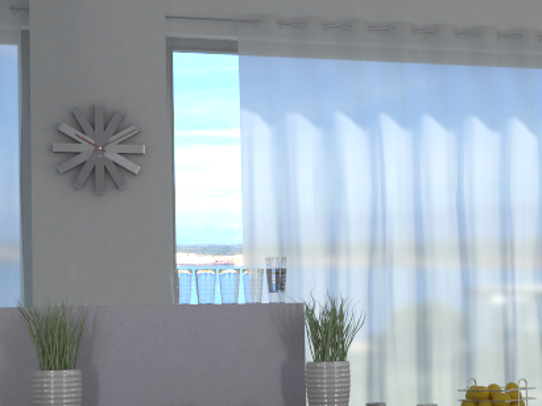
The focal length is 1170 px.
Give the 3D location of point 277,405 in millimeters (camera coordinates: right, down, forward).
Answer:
(22, 683, 3933)

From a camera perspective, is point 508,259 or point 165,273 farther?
point 508,259

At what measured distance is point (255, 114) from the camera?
7.09 metres

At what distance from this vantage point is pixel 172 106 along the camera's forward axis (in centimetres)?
718

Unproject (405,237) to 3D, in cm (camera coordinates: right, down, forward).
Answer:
(82, 21, 713)

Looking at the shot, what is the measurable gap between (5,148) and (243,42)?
151 centimetres

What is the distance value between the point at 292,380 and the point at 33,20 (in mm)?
3575

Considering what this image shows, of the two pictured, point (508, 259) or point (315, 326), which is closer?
point (315, 326)

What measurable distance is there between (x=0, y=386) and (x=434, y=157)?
4050 millimetres

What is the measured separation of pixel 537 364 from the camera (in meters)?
7.18

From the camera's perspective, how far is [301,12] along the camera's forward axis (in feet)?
23.9

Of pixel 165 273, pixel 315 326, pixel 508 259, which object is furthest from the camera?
pixel 508 259

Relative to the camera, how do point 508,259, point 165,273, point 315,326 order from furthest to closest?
point 508,259, point 165,273, point 315,326

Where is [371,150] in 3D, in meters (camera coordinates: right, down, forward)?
(0.61, -0.32, 7.15)

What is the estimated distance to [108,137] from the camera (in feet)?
22.2

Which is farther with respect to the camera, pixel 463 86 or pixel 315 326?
pixel 463 86

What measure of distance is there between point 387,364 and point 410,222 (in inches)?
34.9

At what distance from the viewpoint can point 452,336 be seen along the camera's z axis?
712 centimetres

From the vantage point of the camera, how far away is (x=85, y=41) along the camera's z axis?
6862mm

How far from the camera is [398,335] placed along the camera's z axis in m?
7.08

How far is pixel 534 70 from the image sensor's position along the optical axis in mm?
7401

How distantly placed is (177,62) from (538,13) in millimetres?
2355

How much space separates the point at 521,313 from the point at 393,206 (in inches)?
42.1
